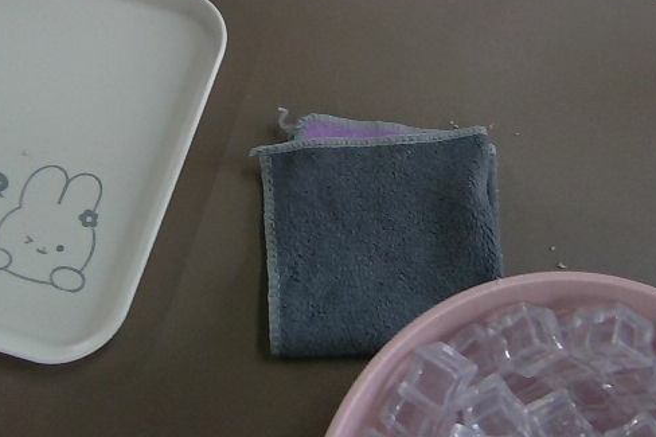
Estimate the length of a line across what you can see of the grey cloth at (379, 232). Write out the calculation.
True span ≈ 12.6 cm
Opposite edges: (267, 239), (498, 226)
Span in the image = √((498 − 267)² + (239 − 226)²) = 231 px
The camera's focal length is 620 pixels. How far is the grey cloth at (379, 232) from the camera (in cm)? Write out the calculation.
Depth = focal length × true span ÷ span in the image = 620 × 12.6 ÷ 231 = 33.8 cm
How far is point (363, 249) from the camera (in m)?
0.324
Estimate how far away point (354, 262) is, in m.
0.321
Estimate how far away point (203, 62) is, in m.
0.362
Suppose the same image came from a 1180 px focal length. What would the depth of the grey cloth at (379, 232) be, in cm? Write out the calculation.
Depth = focal length × true span ÷ span in the image = 1180 × 12.6 ÷ 231 = 64.4 cm
